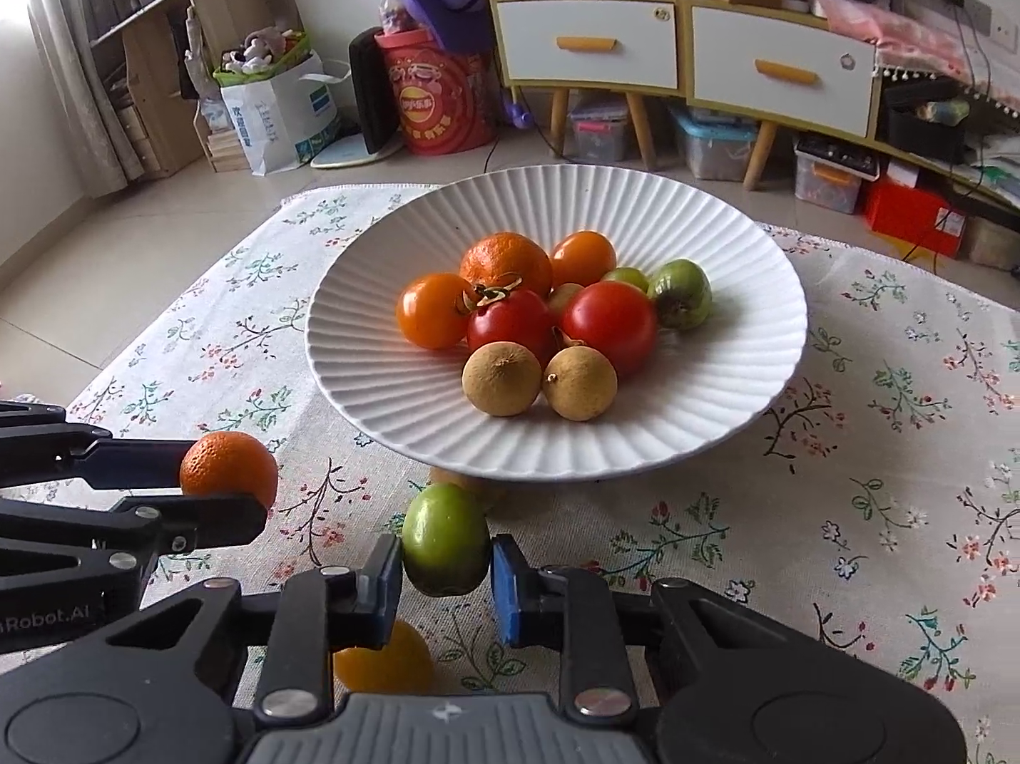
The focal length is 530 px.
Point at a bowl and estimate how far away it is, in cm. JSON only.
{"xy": [735, 396], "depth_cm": 15.4}
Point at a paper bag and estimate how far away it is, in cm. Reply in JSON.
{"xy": [278, 120], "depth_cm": 124.7}
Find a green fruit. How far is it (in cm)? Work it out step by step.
Position in the image: (446, 539)
Opposite edges: (402, 542), (488, 537)
Span in pixels = sqrt((488 - 402)**2 + (542 - 537)**2) = 86 px
Physical span ~ 2.2 cm
Distance = focal length * physical span / span in pixels = 530 * 2.2 / 86 = 13.6 cm
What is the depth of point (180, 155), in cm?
169.7
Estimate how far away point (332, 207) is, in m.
0.384
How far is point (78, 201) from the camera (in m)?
1.669
